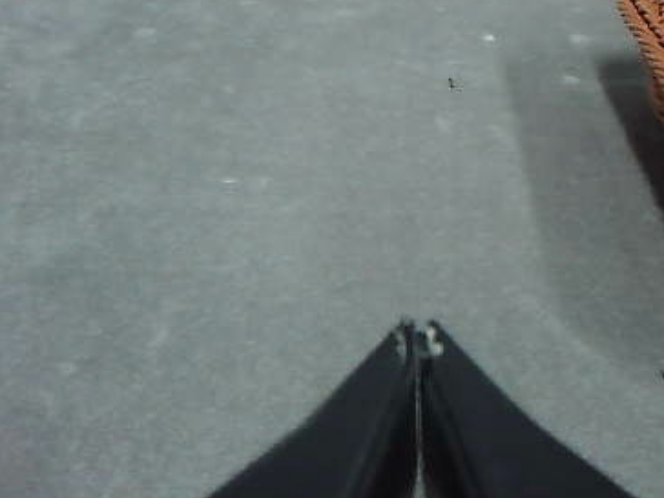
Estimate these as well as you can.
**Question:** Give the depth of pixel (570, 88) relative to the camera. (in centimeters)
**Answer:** It's about 48.1 centimeters away.

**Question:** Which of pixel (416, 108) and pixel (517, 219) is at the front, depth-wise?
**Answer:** Pixel (517, 219).

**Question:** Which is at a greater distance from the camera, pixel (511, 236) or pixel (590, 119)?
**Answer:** Pixel (590, 119), I'd say.

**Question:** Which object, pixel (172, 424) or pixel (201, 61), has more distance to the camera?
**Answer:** Looks like pixel (201, 61).

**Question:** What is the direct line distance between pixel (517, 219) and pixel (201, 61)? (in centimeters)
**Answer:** About 23.9 centimeters apart.

